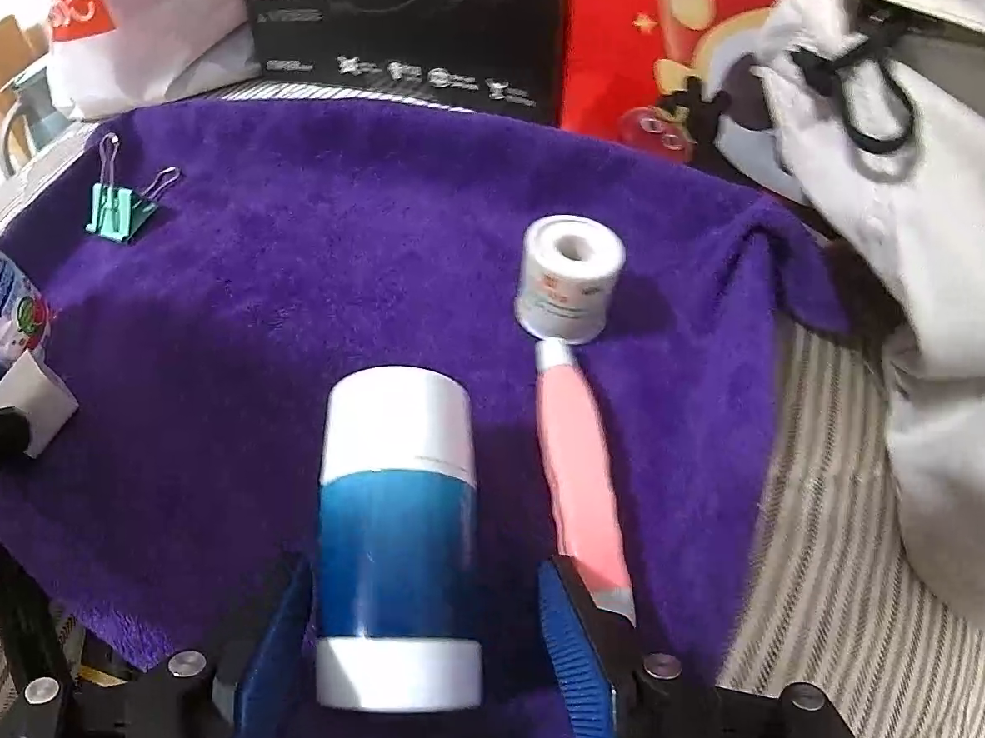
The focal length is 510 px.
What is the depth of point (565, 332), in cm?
15.3
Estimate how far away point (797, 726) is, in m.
0.05
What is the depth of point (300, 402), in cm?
15.6
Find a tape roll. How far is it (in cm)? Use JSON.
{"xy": [570, 256], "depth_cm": 14.6}
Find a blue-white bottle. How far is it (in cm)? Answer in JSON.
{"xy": [398, 647], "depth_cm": 8.9}
